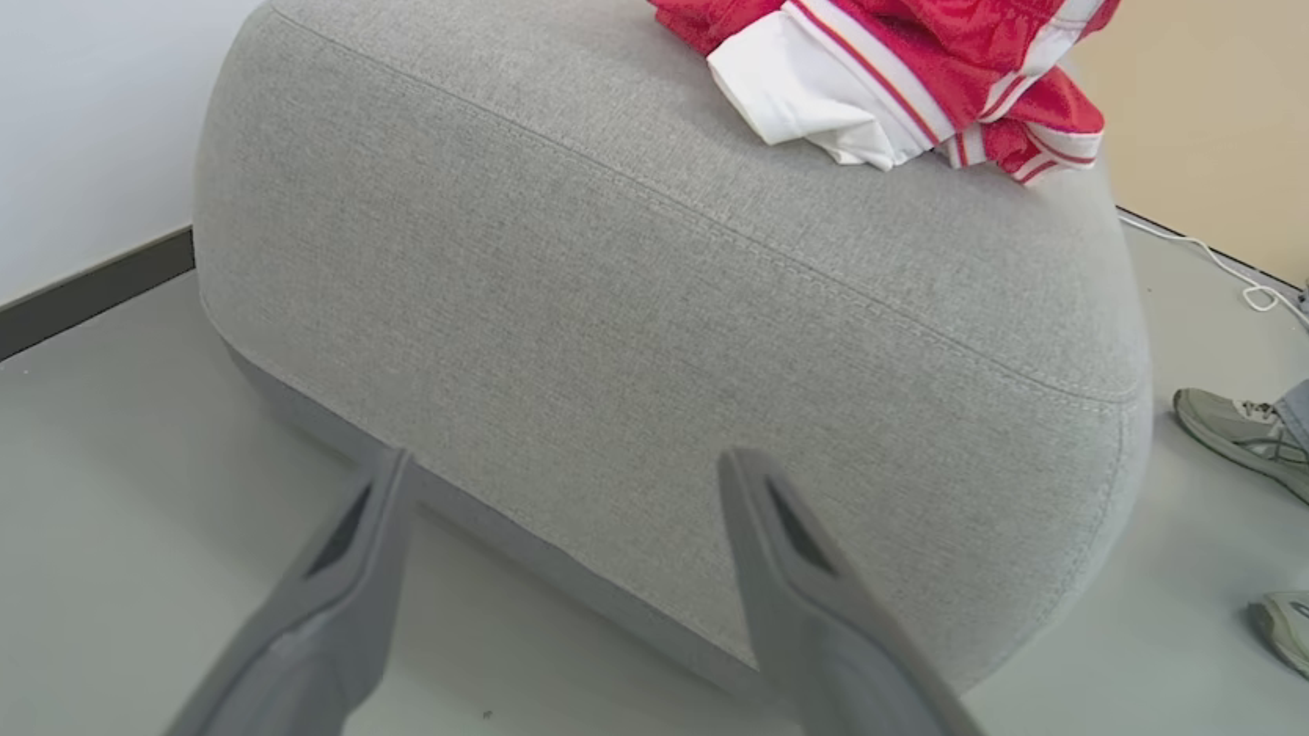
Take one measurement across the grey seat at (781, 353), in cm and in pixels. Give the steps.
True size: about 49.2 cm
Edges: (233, 46), (1114, 540)
Apparent size = sqrt((1114 - 233)^2 + (540 - 46)^2) = 1010 px
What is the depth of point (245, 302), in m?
0.457
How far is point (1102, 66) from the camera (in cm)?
150.1
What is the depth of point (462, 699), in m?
0.459
